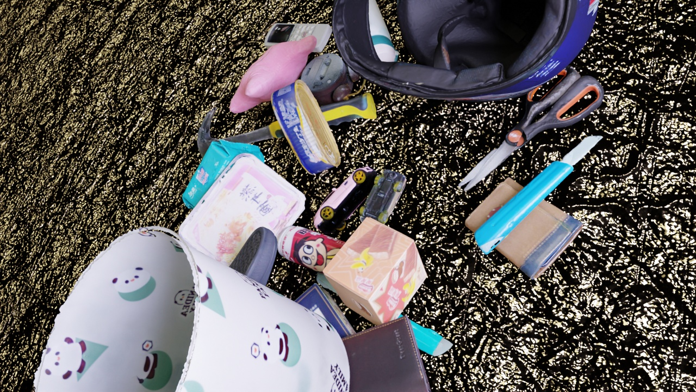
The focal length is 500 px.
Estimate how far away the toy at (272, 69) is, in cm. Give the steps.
Opposite edges: (232, 112), (312, 35)
Physical size ≈ 20.1 cm
Size in the image = √((312 − 232)² + (112 − 35)²) = 111 px
Depth = focal length × physical size / size in the image = 500 × 20.1 / 111 = 90.5 cm
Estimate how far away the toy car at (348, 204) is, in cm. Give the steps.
Opposite edges: (370, 167), (320, 232)
Physical size ≈ 12.2 cm
Size in the image = √((370 − 320)² + (232 − 167)²) = 82 px
Depth = focal length × physical size / size in the image = 500 × 12.2 / 82 = 74.4 cm
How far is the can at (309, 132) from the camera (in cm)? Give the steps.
Opposite edges: (284, 87), (326, 169)
Physical size ≈ 14.7 cm
Size in the image = √((326 − 284)² + (169 − 87)²) = 92 px
Depth = focal length × physical size / size in the image = 500 × 14.7 / 92 = 79.9 cm
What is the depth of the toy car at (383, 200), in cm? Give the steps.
Opposite edges: (387, 169), (362, 221)
Physical size ≈ 8.4 cm
Size in the image = √((387 − 362)² + (221 − 169)²) = 58 px
Depth = focal length × physical size / size in the image = 500 × 8.4 / 58 = 72.4 cm
